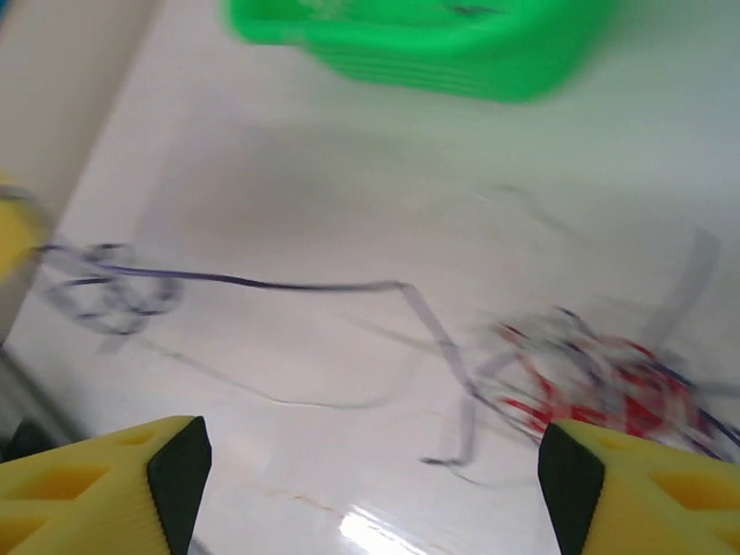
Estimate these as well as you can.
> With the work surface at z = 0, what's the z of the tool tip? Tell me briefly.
The tips are 0.151 m up.
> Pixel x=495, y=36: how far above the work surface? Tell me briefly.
It's 0.093 m up.
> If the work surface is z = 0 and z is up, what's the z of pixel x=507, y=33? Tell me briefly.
It's 0.092 m up.
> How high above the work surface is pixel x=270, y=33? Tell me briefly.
It's 0.098 m up.
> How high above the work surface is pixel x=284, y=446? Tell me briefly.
It's 0.000 m up.
